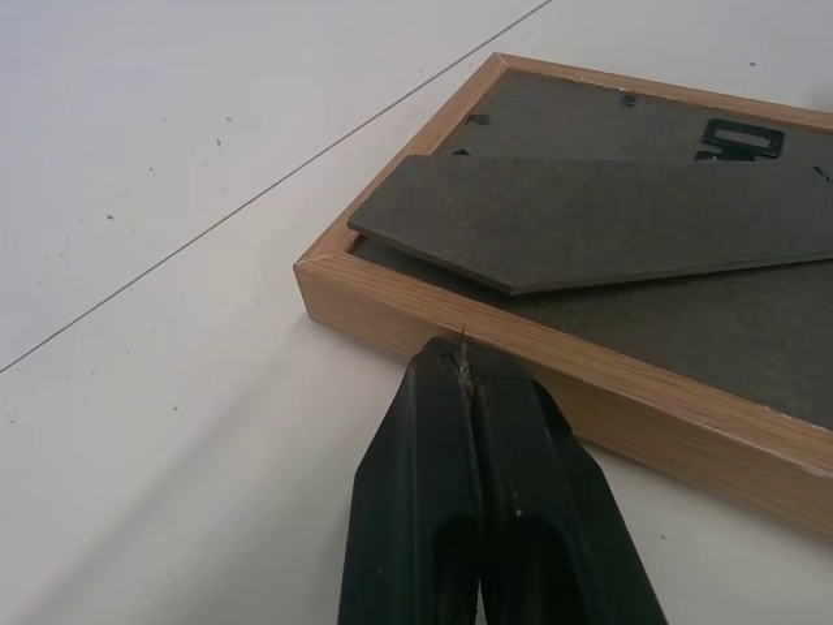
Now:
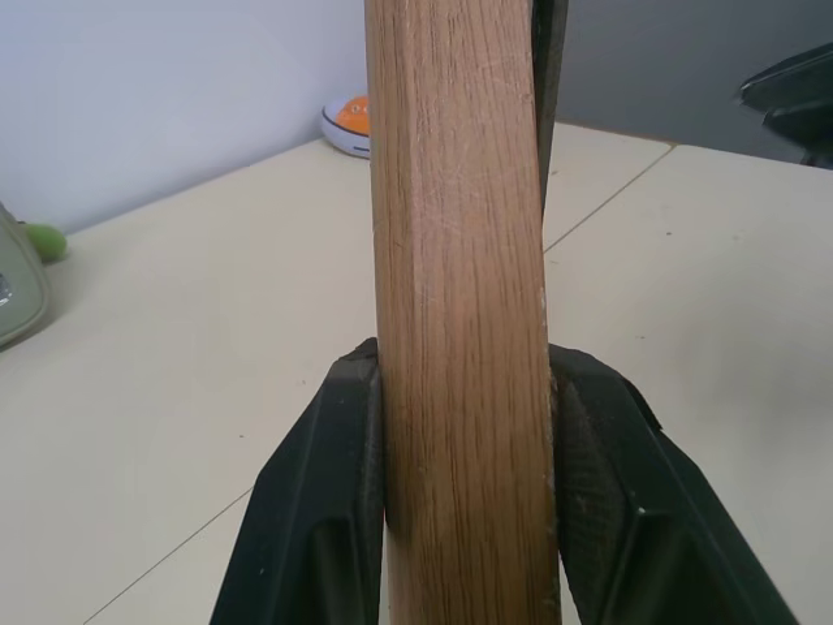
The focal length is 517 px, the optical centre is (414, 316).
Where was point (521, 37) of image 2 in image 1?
moved
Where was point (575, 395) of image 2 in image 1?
on the gripper
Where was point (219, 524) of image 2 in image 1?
[47, 346]
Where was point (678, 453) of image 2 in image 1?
on the gripper
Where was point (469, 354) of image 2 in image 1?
moved
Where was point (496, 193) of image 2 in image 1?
moved
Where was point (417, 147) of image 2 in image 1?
moved
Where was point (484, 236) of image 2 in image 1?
moved
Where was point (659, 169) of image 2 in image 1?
out of view
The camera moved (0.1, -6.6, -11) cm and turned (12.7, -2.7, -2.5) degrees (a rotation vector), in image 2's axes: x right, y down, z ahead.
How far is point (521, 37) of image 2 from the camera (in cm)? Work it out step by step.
Match in image 1: it moved, so can't triangulate
Depth by eye ≈ 8.6 cm
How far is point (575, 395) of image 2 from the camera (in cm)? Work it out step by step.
Match in image 1: it moves with the camera, so can't triangulate
Depth by eye ≈ 7.6 cm
